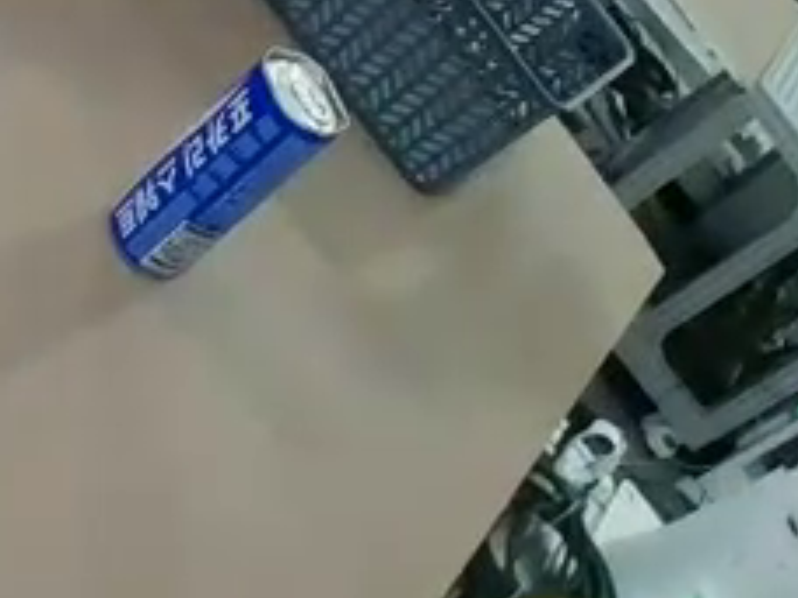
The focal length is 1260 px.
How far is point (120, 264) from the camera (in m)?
0.625
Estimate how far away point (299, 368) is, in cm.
69.3
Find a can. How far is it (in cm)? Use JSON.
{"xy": [278, 113], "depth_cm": 57.1}
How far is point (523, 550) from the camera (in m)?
0.994
